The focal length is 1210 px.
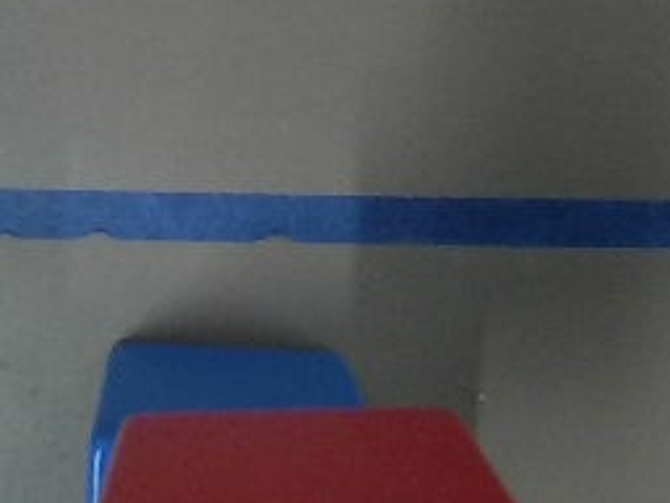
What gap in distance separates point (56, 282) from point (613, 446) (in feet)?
0.398

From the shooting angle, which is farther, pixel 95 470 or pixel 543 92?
pixel 543 92

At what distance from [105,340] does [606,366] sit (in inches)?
4.06

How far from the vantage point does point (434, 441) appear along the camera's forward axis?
0.541ft

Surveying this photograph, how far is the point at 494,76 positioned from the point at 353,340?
5.9 centimetres

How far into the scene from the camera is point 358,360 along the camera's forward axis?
25.0cm

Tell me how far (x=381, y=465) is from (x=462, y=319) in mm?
98

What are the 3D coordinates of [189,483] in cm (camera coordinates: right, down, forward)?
(-1.8, 2.8, 14.6)

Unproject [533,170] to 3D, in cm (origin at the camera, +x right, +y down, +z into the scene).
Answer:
(3.9, -1.6, 24.4)

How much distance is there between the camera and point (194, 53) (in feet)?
0.757

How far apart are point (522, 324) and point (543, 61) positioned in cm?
5.3

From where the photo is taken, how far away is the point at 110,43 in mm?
228

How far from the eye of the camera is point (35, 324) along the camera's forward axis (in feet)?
0.788

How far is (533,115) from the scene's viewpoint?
0.793 feet

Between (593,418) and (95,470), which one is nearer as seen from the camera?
(95,470)

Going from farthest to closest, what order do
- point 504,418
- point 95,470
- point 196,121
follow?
point 504,418 → point 196,121 → point 95,470

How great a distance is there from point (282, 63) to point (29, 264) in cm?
6.4

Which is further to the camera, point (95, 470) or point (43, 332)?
point (43, 332)

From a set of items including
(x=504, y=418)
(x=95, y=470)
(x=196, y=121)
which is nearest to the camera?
(x=95, y=470)

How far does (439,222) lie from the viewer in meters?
0.245

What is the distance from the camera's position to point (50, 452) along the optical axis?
9.73 inches

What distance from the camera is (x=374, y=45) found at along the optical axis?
235mm

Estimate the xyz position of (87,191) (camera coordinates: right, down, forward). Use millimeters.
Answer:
(-49, -12, 235)
